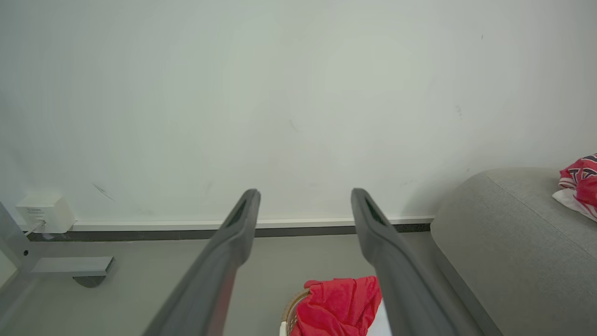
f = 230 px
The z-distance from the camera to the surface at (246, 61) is 18.0 inches.
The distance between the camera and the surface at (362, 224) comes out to 3.6 inches.
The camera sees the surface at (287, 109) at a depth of 20.5 inches.
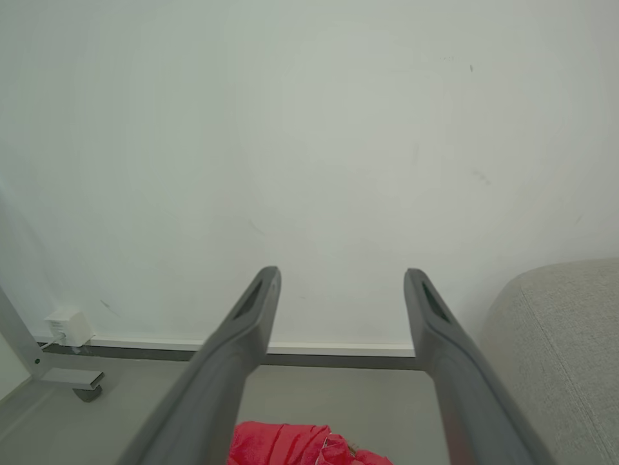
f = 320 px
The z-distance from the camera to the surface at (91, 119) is 25.9 inches.
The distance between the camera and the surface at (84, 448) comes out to 26.2 inches.
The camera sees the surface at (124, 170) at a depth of 26.9 inches.
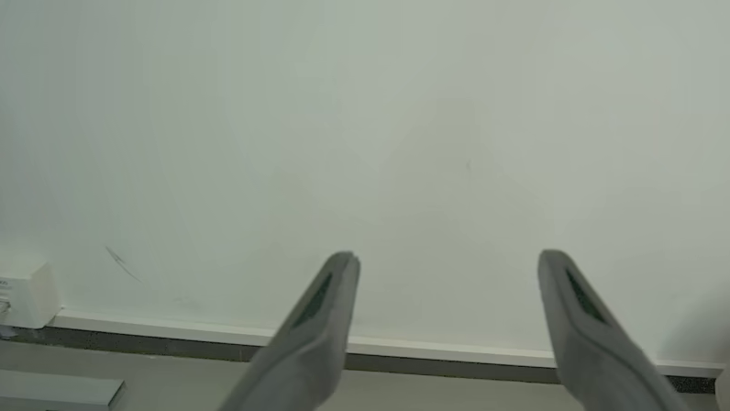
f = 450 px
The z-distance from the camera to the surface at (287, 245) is 25.9 inches.
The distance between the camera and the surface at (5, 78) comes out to 23.2 inches.
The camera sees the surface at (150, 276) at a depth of 27.7 inches.
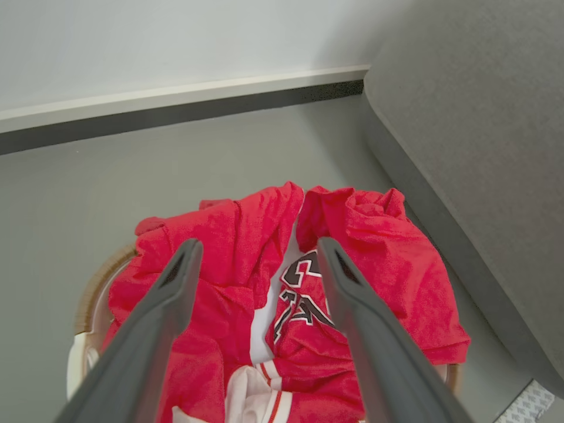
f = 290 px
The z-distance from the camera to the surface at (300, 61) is 20.9 inches.
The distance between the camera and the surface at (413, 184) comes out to 18.4 inches.
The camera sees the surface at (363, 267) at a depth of 10.0 inches.
